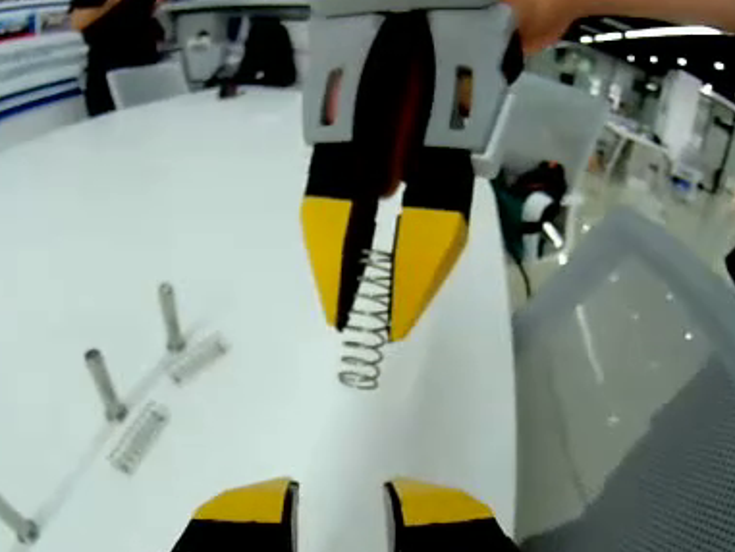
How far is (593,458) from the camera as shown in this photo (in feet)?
0.767

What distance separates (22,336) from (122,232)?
198mm

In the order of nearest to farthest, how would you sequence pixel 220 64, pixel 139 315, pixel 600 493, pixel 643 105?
pixel 600 493 < pixel 139 315 < pixel 220 64 < pixel 643 105

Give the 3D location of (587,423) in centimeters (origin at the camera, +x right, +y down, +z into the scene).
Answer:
(16.4, 10.6, 25.7)

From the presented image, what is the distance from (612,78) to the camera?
4.847 meters

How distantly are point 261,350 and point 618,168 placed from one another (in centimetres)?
569.7

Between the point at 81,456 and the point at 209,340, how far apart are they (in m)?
0.130

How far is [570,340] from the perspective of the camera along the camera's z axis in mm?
321

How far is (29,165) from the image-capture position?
2.036ft

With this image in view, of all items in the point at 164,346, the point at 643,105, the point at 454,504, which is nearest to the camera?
the point at 454,504

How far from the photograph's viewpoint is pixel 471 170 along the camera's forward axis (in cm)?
13.0

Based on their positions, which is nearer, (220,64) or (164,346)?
(164,346)

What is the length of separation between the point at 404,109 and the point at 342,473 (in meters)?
0.199

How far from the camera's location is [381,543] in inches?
7.37

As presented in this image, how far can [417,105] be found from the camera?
151 mm

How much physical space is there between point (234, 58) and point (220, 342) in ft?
8.406

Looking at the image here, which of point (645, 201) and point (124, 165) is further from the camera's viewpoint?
point (645, 201)

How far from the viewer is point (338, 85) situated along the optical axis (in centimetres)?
14.6

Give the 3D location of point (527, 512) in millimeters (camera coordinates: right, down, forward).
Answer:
(112, 157, 228)

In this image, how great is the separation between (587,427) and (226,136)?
863 millimetres

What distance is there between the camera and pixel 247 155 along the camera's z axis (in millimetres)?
722

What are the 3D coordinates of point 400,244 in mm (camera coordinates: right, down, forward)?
(11, -10, 132)

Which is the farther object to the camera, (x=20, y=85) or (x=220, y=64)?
(x=220, y=64)
